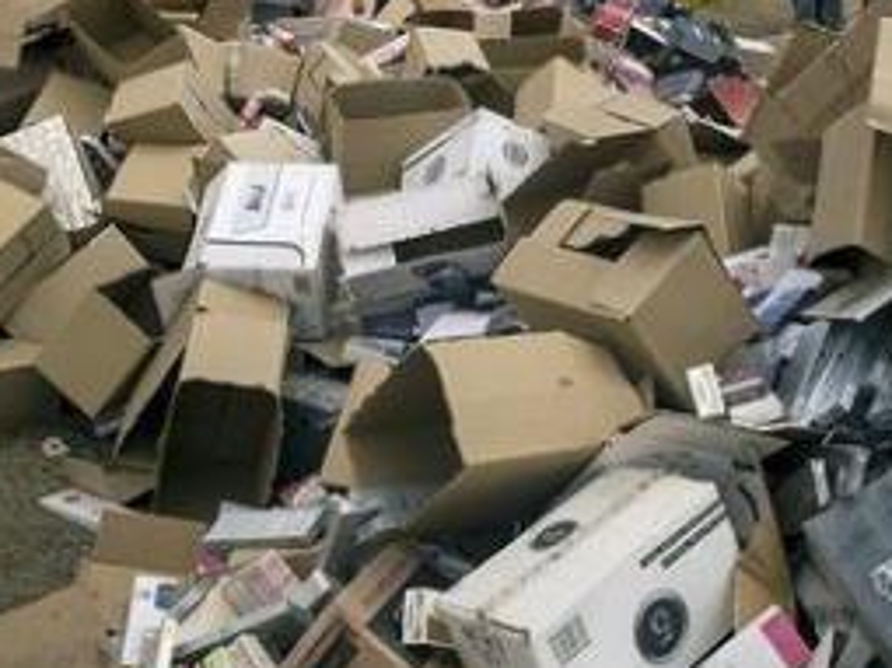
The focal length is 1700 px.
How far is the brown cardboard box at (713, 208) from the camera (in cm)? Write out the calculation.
Edges: (641, 208), (763, 208)
Real size: about 30.9 cm
Apparent size = 763 - 641 = 122 px
Distance from the camera = focal length * real size / apparent size = 1700 * 30.9 / 122 = 430.6 cm
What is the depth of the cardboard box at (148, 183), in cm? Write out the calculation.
Edges: (103, 196), (199, 196)
Real size: about 26.3 cm
Apparent size = 199 - 103 = 96 px
Distance from the camera = focal length * real size / apparent size = 1700 * 26.3 / 96 = 465.7 cm
